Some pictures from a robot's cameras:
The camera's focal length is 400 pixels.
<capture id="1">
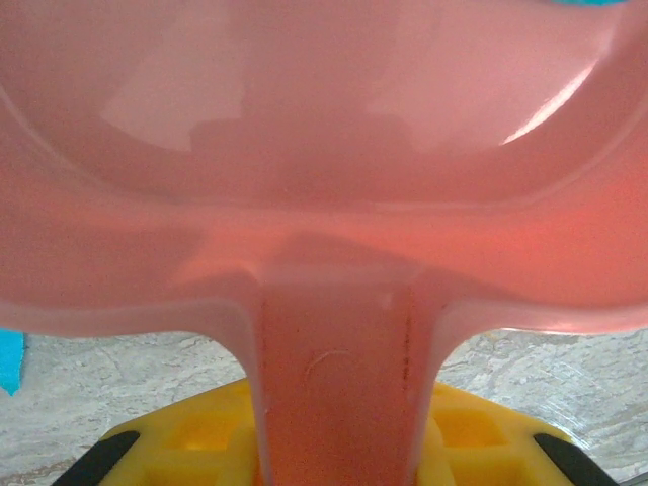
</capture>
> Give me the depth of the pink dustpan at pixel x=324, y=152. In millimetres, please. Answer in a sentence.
The distance from the camera to the pink dustpan at pixel x=324, y=152 comes out to 82 mm.
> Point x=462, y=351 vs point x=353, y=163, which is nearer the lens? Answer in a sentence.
The nearer to the camera, of point x=462, y=351 and point x=353, y=163, is point x=353, y=163.
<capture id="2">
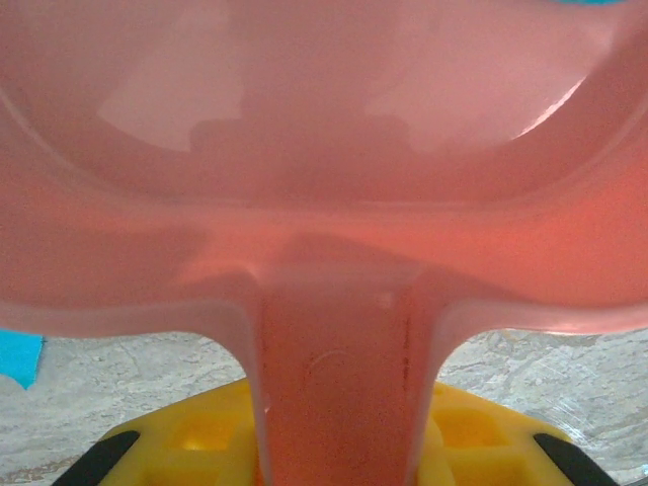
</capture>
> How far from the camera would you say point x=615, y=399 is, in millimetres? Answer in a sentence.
Point x=615, y=399 sits 144 mm from the camera.
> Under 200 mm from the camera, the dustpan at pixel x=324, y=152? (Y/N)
Y.
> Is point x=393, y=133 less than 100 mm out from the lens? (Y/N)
Y.
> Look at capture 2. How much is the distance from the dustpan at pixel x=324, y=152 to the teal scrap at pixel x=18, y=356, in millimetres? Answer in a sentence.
The dustpan at pixel x=324, y=152 and the teal scrap at pixel x=18, y=356 sit about 116 mm from each other.
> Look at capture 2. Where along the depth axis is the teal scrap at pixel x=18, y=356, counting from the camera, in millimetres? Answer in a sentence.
The teal scrap at pixel x=18, y=356 appears at a camera distance of 121 mm.
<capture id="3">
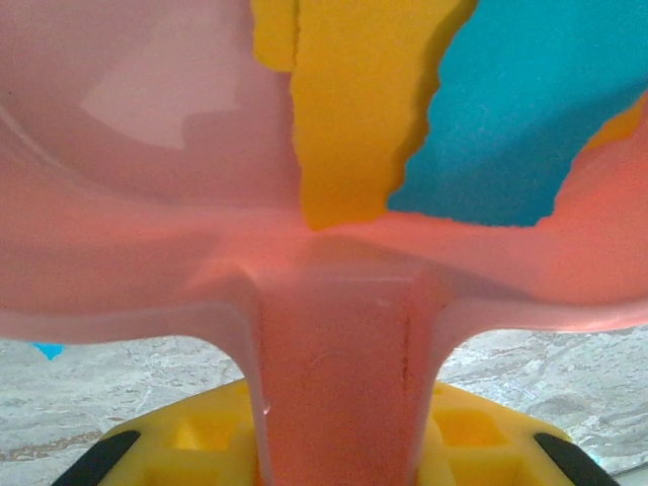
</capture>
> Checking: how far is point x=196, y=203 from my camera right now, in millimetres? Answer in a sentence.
From the lens, point x=196, y=203 is about 86 mm away.
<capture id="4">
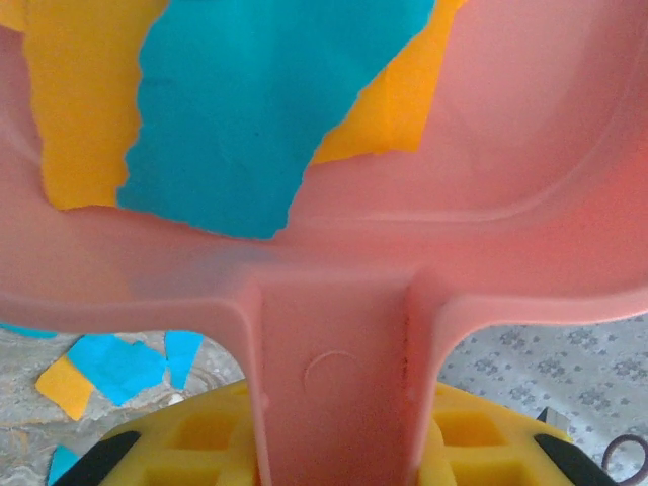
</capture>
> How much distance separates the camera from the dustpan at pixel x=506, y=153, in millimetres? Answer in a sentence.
Seen from the camera, the dustpan at pixel x=506, y=153 lies at a depth of 78 mm.
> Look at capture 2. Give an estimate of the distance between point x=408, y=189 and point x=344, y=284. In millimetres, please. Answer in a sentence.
The actual distance between point x=408, y=189 and point x=344, y=284 is close to 37 mm.
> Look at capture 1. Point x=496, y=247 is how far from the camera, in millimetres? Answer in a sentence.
The distance from the camera to point x=496, y=247 is 66 mm.
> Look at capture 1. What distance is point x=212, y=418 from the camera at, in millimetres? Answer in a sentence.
Along the camera's viewing axis, point x=212, y=418 is 69 mm out.
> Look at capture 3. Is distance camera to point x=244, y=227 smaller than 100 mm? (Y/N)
Y.
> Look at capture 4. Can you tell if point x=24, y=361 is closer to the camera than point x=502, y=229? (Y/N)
N.
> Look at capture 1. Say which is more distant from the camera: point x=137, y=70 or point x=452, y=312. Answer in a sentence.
Ranking point x=137, y=70 and point x=452, y=312 by depth, the farther comes out as point x=137, y=70.
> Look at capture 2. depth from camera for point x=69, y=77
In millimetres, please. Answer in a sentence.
The distance from the camera to point x=69, y=77 is 75 mm.
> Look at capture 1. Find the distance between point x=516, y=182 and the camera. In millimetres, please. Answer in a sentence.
Point x=516, y=182 is at a depth of 82 mm.
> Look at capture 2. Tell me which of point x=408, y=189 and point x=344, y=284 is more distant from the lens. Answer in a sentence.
Of the two, point x=408, y=189 and point x=344, y=284, the farther is point x=408, y=189.
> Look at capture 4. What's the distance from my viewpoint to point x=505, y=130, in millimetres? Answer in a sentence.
The depth of point x=505, y=130 is 78 mm.
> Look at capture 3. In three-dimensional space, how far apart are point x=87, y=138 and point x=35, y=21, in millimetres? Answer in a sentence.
The 3D distance between point x=87, y=138 and point x=35, y=21 comes to 21 mm.
